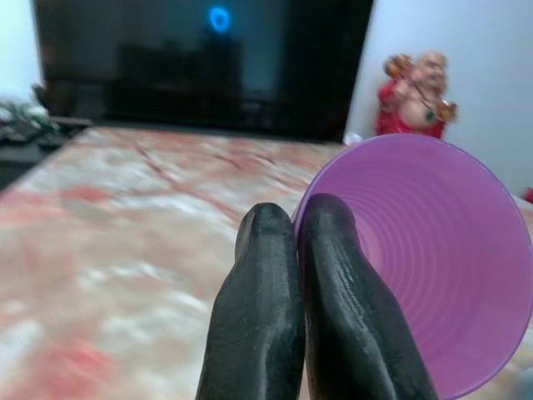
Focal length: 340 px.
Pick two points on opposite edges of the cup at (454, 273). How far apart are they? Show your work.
True size ≈ 7.3 cm
Opposite edges: (347, 148), (517, 345)
Size in pixels = sqrt((517 - 347)^2 + (345 - 148)^2) = 260 px
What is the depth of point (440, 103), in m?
1.35
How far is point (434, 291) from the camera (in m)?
0.13
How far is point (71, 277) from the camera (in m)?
0.30
